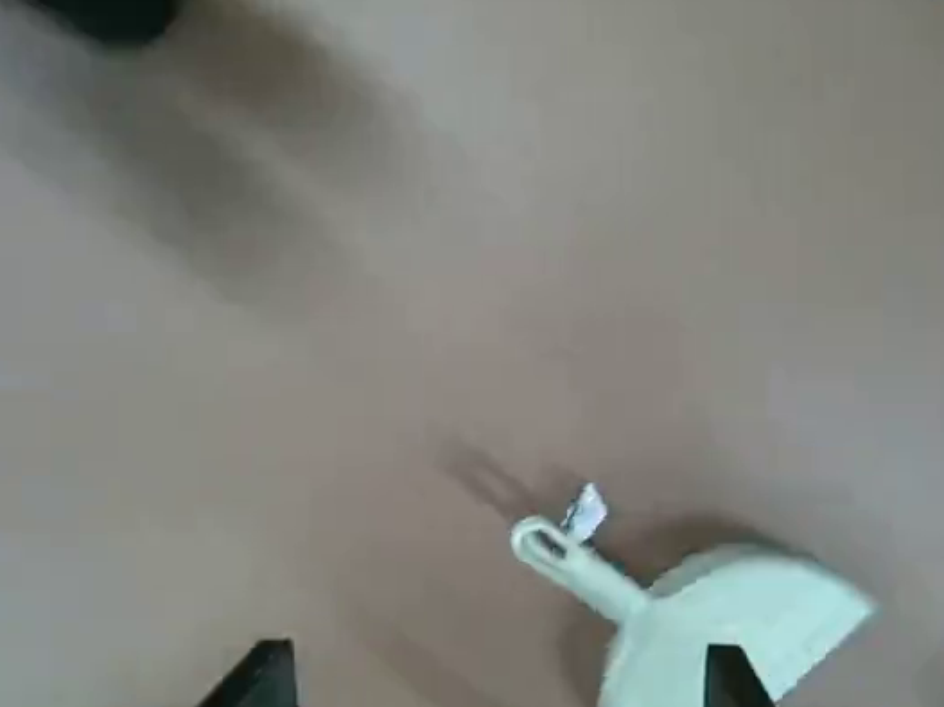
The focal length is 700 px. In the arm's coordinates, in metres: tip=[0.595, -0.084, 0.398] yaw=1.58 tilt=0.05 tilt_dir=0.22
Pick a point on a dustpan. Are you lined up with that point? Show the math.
Dustpan: pixel (756, 598)
Spot straight below the gripper: (534, 402)
Gap right in the image: about 0.177 m
Gap up in the image: about -0.156 m
Image right, in the arm's axes = (cos(yaw), sin(yaw)) = (cos(1.58), sin(1.58)) = (-0.009, 1.000)
Image up, in the arm's axes = (-sin(yaw), cos(yaw)) = (-1.000, -0.009)
Move = gap right * image right + gap up * image up = 0.177 * (-0.009, 1.000) + (-0.156) * (-1.000, -0.009) = (0.154, 0.178) m
New position = tip + move = (0.595, -0.084) + (0.154, 0.178) = (0.749, 0.094) m
Distance to move = sqrt(0.154^2 + 0.178^2) = 0.235 m
Lined up (within 0.02 m)? 0.235 >= 0.02, so no
